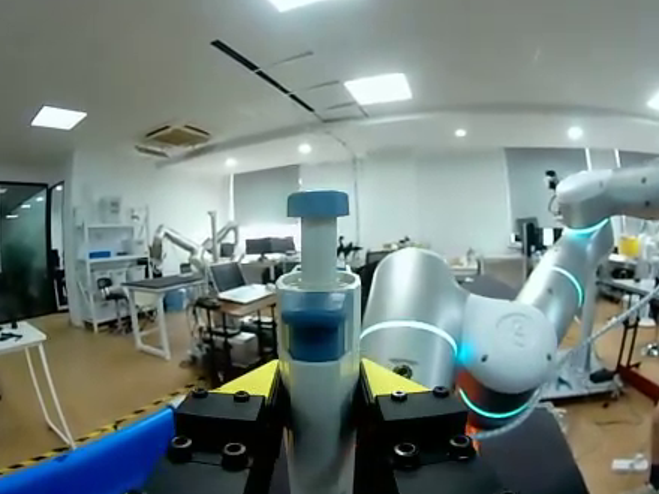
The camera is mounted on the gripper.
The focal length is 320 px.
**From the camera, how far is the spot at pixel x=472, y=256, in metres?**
3.566 metres

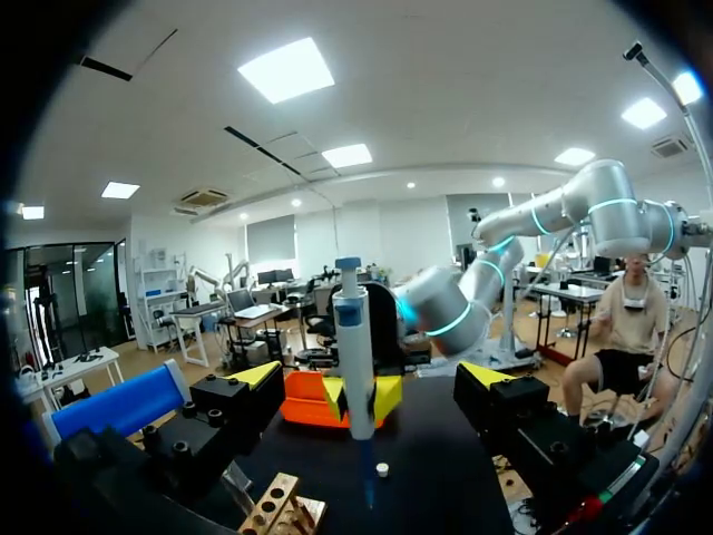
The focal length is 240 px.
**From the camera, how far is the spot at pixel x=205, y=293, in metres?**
4.457 metres

